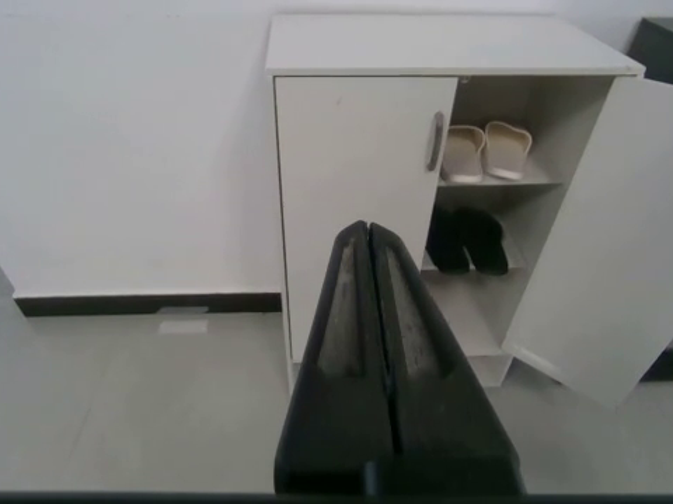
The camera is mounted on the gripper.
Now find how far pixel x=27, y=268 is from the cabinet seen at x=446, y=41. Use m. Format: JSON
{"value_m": 0.994}
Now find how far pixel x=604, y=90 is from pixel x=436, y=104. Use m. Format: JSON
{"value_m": 0.234}
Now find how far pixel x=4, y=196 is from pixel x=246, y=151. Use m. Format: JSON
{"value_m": 0.496}
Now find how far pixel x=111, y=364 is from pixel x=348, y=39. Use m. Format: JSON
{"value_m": 0.857}
